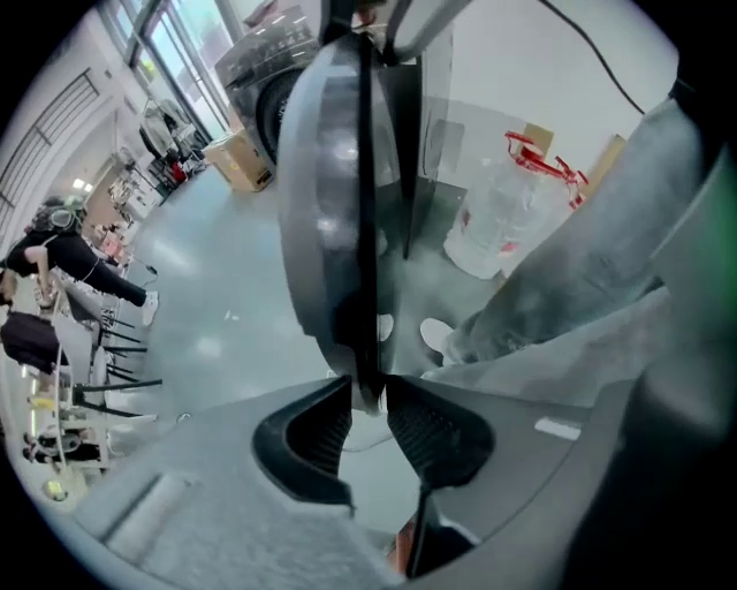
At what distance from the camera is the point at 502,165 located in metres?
0.359

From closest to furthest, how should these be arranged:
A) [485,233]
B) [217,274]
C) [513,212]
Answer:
[513,212] < [485,233] < [217,274]

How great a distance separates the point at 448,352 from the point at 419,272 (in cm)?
36.4

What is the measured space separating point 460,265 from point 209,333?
1351 millimetres

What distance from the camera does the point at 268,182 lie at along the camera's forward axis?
117.5 centimetres

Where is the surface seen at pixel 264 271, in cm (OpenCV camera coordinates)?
(-56.6, -11.8, 85.8)

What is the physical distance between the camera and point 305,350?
689 millimetres

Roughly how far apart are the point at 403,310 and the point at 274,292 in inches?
24.63

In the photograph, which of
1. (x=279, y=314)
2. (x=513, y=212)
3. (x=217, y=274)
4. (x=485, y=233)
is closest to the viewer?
(x=513, y=212)

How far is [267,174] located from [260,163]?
113mm

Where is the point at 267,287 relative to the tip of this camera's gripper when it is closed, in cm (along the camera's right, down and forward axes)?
(-52.6, -8.2, 70.9)

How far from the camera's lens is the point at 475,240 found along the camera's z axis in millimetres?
586

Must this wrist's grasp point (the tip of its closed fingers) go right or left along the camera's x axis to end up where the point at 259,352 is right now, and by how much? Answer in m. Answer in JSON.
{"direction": "left", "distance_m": 0.509}

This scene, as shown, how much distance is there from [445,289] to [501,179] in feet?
1.546

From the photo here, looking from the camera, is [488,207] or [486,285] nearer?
[488,207]

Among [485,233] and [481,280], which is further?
[481,280]

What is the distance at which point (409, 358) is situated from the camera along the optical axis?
649 millimetres

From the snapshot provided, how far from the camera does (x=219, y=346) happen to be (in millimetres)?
725

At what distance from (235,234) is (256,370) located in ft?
3.052

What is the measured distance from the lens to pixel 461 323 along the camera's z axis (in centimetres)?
66.5

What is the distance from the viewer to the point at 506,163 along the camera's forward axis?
347mm

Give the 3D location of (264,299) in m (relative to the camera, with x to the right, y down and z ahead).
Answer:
(-0.524, 0.030, 0.797)

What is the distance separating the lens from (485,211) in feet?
1.571

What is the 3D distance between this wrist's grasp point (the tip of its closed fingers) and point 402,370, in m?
0.598

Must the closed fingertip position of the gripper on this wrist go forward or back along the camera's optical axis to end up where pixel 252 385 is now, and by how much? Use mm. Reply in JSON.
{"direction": "forward", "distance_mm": 537}

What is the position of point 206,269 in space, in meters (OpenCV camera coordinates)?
(-1.106, -0.164, 0.928)

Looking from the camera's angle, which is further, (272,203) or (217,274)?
(272,203)
